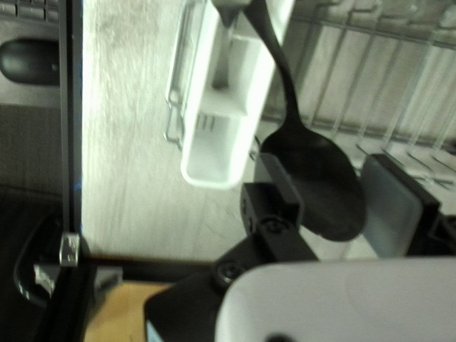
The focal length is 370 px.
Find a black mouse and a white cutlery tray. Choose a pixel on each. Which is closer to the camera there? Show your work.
Black mouse: pixel (31, 61), depth: about 51.6 cm
White cutlery tray: pixel (215, 162), depth: about 28.0 cm
Compare the depths: 28.0 < 51.6
Closer: white cutlery tray
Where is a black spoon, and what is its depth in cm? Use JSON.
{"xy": [323, 182], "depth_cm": 15.1}
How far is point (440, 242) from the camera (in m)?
0.12
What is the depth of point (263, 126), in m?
0.35
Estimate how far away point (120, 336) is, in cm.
48.0
